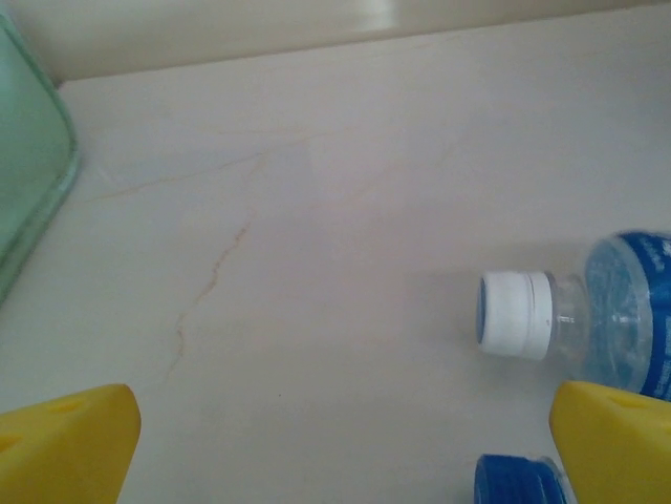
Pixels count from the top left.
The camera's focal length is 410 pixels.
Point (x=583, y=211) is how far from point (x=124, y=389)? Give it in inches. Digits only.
8.8
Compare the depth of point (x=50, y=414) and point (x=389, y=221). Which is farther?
point (x=389, y=221)
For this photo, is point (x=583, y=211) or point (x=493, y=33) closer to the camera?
point (x=583, y=211)
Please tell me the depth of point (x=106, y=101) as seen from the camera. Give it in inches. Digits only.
14.2
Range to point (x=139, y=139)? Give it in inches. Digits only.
12.4
